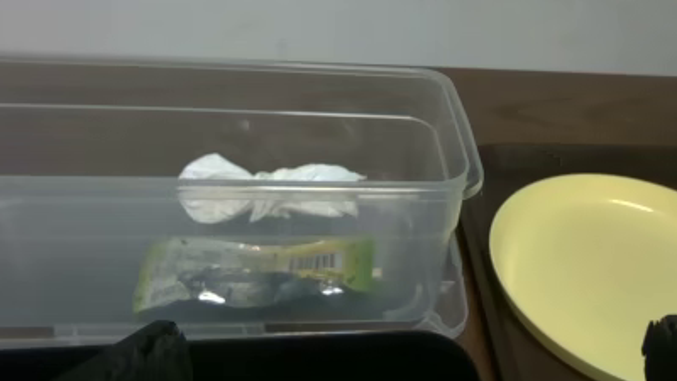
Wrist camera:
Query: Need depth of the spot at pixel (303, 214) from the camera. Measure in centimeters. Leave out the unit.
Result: 26.4
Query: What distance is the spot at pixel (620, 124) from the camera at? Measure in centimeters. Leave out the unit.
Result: 49.6
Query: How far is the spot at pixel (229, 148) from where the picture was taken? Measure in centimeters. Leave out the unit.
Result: 38.2
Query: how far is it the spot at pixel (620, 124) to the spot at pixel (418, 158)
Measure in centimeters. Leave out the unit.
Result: 26.0
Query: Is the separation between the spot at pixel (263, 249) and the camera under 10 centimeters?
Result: No
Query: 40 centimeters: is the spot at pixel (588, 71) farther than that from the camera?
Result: Yes
